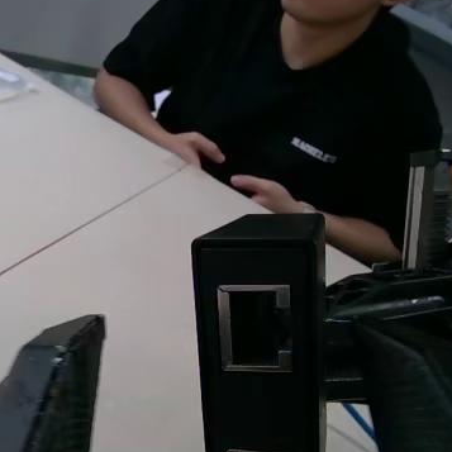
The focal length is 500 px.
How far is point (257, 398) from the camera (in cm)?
9.5
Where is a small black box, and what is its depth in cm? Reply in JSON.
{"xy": [258, 269], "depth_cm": 9.2}
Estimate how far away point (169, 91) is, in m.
0.920
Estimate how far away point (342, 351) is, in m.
0.113
